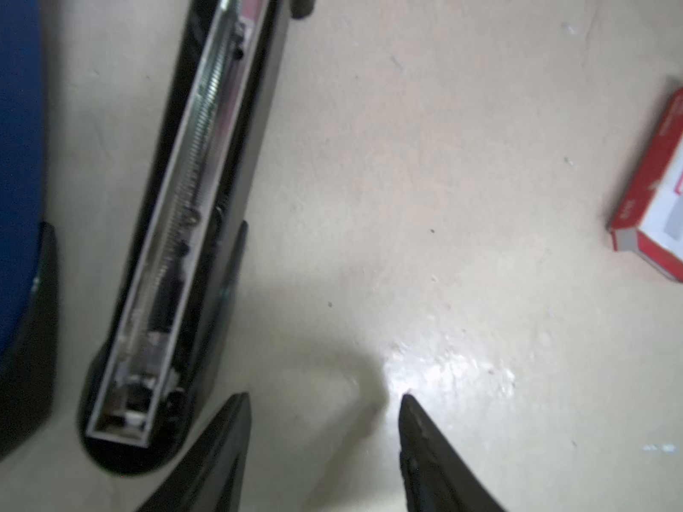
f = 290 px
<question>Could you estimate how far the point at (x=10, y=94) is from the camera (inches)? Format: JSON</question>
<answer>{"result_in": 2.7}</answer>
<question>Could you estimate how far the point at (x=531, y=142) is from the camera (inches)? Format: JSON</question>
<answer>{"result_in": 4.8}</answer>
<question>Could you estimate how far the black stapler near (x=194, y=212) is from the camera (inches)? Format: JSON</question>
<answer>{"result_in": 2.8}</answer>
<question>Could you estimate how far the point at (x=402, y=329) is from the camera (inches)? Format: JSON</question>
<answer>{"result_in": 4.3}</answer>
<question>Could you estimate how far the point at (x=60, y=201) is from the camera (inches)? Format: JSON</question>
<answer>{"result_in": 3.4}</answer>
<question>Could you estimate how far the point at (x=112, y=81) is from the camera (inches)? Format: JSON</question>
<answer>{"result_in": 3.5}</answer>
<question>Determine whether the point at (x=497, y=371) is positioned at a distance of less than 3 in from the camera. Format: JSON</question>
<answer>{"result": false}</answer>
